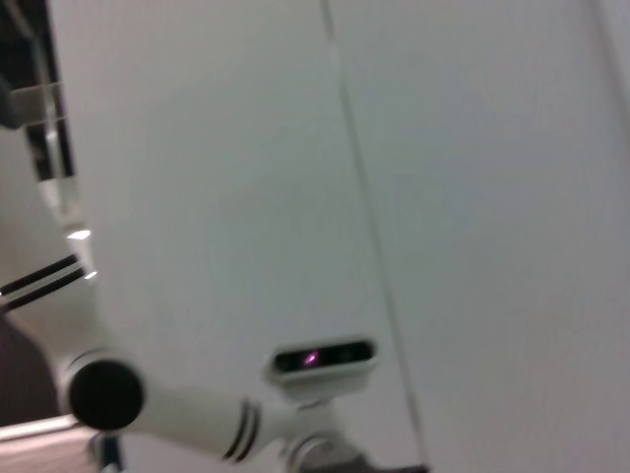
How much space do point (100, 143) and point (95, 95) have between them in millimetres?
65

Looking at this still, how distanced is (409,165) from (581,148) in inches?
9.13

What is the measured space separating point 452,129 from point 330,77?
0.178 meters

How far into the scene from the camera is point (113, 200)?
75.6cm

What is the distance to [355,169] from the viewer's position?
785 mm

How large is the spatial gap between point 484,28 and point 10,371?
3.300 metres

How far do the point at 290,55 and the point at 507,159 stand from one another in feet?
1.053

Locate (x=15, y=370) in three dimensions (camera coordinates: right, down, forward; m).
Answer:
(-1.678, 0.722, 3.298)

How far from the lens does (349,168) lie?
2.576ft

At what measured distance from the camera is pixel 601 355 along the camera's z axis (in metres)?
0.769

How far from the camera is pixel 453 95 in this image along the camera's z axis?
0.806m

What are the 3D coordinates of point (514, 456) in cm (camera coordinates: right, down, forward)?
(23.9, 27.1, 74.6)

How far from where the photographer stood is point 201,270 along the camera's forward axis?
753 millimetres

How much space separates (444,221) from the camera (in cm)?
78.2

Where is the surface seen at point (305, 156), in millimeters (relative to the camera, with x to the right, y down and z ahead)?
(-21, -108, 784)

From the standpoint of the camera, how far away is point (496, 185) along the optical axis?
79.2cm

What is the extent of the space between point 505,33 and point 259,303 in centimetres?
49.2

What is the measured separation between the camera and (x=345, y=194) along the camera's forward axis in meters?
0.780
